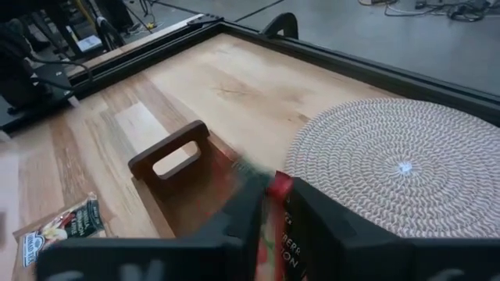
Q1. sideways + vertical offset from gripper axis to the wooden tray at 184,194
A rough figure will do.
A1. It's 7 centimeters to the left and 7 centimeters down in the gripper's frame.

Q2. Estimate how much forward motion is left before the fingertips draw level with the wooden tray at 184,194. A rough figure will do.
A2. 10 centimeters ahead.

